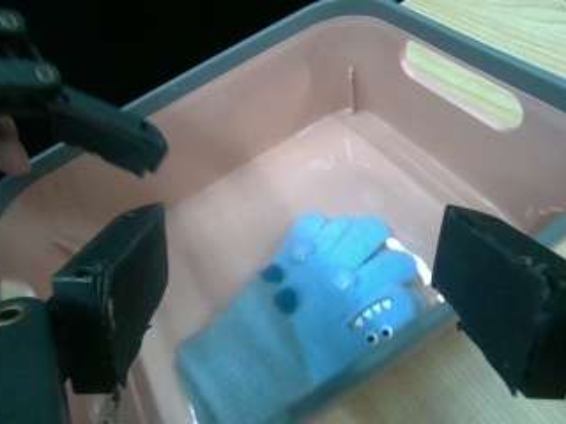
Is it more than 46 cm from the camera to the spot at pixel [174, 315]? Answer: No
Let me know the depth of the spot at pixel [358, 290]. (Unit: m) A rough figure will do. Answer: 0.19 m
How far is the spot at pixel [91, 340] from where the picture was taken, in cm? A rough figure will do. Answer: 7 cm
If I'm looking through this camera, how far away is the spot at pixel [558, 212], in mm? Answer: 185 mm
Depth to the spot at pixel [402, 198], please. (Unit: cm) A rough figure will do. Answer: 25 cm
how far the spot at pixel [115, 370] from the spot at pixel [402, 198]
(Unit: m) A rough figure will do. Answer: 0.21 m
